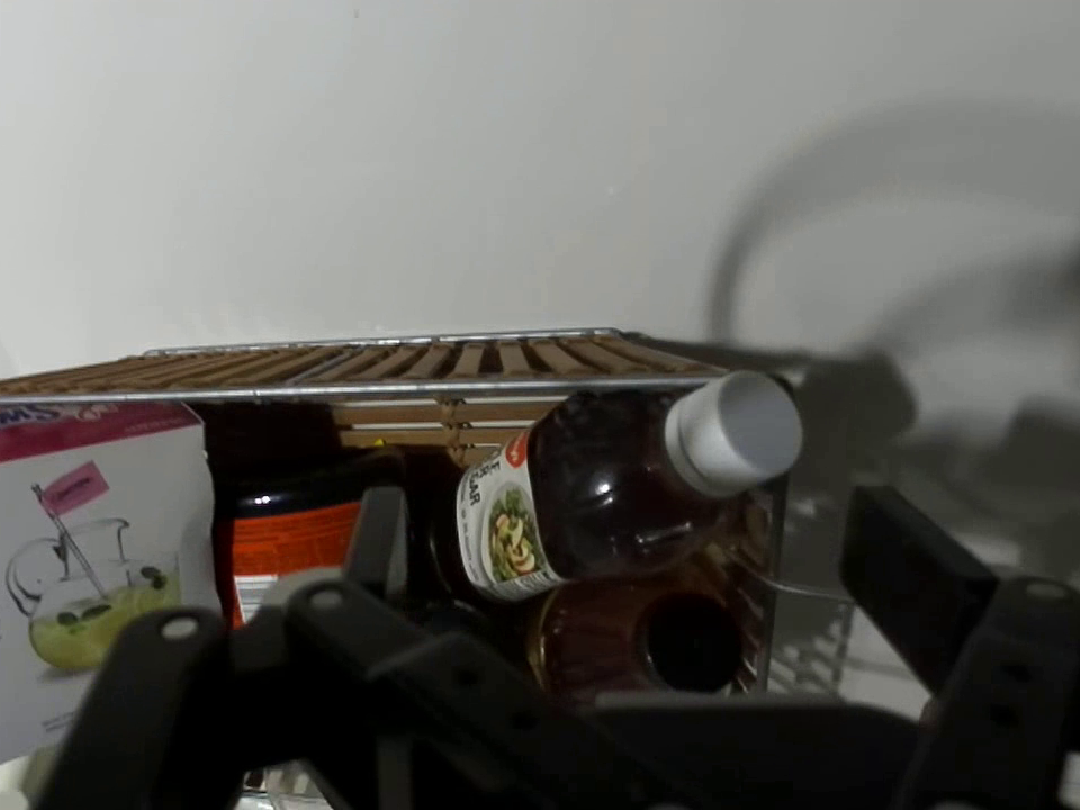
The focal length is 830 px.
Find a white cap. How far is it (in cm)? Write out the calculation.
Position in the image: (731, 425)
Endpoints: (670, 460), (794, 407)
Apparent span = √((794 - 670)² + (460 - 407)²) = 135 px
Actual span ≈ 3.5 cm
Distance = focal length × actual span / apparent span = 830 × 3.5 / 135 = 21.5 cm
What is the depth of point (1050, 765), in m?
0.077
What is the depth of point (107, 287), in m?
0.409
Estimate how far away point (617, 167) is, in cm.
32.1
